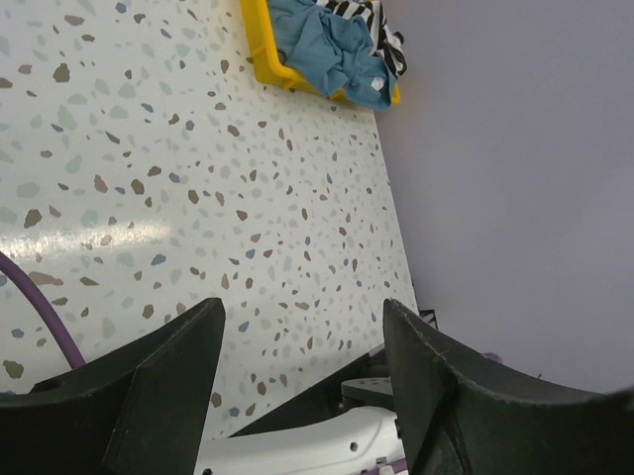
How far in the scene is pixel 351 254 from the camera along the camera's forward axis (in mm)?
723

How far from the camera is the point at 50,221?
37.9 cm

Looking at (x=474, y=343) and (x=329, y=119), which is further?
(x=474, y=343)

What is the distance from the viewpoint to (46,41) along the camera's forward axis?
0.404 metres

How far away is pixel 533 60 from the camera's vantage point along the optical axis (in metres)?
0.708

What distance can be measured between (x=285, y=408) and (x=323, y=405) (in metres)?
0.080

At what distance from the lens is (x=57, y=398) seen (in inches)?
2.28

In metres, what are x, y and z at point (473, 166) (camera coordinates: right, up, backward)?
(0.312, 0.154, -0.801)

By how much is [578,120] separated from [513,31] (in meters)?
0.209

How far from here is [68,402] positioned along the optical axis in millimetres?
56

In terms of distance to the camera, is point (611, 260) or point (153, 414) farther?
point (611, 260)

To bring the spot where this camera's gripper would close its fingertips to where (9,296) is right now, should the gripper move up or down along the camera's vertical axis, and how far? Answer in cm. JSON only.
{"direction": "down", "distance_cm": 2.6}

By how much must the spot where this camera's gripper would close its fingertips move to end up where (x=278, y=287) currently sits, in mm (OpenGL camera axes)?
(-59, -46, -433)

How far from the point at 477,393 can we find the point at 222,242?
488 millimetres

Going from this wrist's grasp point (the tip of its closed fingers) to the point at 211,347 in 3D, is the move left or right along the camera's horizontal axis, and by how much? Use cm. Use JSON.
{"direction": "left", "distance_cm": 3.0}

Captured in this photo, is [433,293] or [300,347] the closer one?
[300,347]

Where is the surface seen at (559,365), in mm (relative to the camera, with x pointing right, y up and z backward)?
(461, -244, -747)

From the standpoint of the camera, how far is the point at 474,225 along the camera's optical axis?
32.11 inches

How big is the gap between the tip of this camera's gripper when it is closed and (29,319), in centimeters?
33.9

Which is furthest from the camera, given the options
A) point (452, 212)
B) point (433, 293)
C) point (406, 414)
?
point (433, 293)

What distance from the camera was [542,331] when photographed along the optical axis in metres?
0.758

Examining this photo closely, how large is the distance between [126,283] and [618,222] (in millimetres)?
767

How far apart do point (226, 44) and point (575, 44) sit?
593 mm

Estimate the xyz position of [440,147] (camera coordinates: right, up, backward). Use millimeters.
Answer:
(255, 202, -839)

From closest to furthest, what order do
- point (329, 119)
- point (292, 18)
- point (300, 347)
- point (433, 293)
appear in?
point (300, 347), point (292, 18), point (329, 119), point (433, 293)

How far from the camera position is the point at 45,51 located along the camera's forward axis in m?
0.401

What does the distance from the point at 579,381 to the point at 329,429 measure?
2.258 ft
